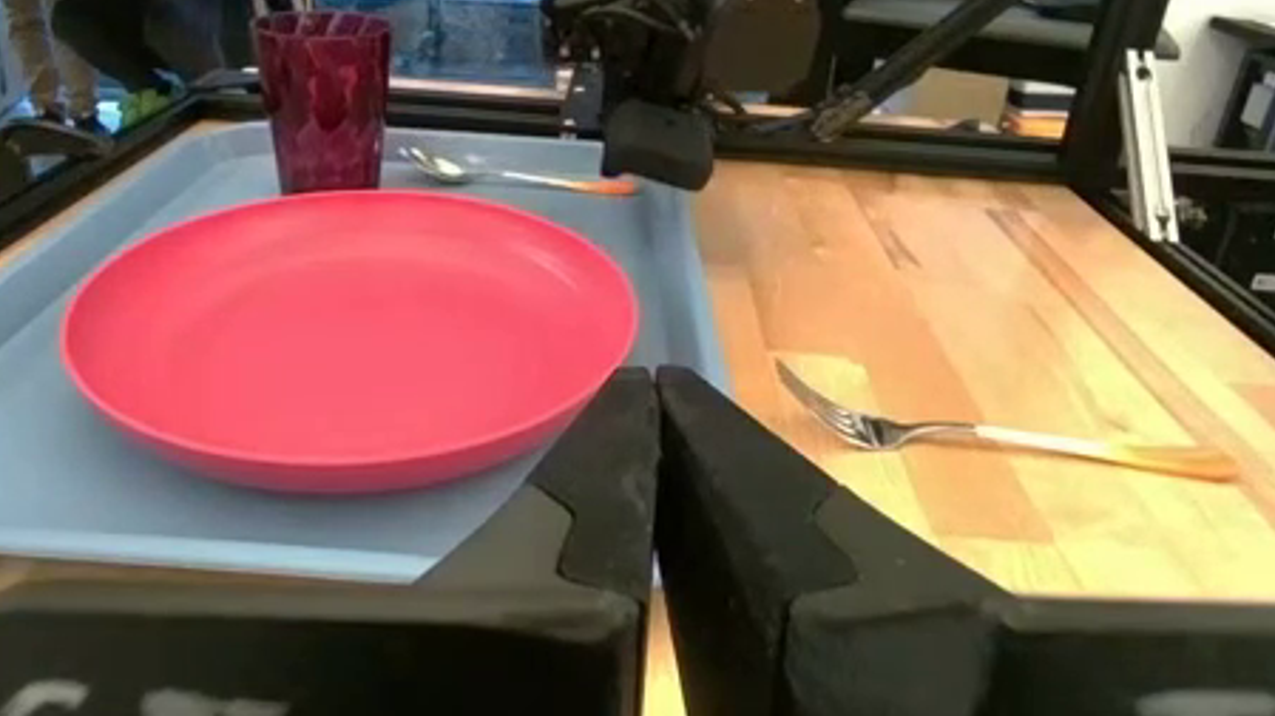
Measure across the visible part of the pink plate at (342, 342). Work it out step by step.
True size ≈ 24.5 cm
Opposite edges: (63, 340), (631, 340)
Size in the image = 631 - 63 = 568 px
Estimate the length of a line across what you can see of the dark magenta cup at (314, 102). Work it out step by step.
True size ≈ 7.4 cm
Opposite edges: (268, 102), (384, 102)
Size in the image = 384 - 268 = 116 px
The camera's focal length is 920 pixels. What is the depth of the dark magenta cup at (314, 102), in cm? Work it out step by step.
Depth = focal length · true size / size in the image = 920 · 7.4 / 116 = 58.7 cm
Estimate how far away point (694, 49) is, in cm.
50.2
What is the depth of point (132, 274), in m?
0.446
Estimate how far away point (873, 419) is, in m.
0.428
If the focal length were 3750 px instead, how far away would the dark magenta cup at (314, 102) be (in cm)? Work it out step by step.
Depth = focal length · true size / size in the image = 3750 · 7.4 / 116 = 239.2 cm
